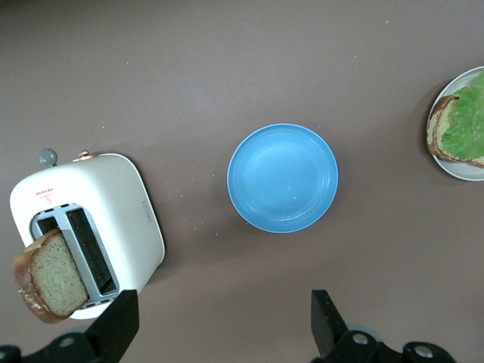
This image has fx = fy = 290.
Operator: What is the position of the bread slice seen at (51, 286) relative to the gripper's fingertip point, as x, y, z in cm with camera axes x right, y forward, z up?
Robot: [-22.8, 19.4, -6.4]
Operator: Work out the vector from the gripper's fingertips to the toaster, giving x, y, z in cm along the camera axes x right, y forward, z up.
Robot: [-19.0, 22.3, 4.6]
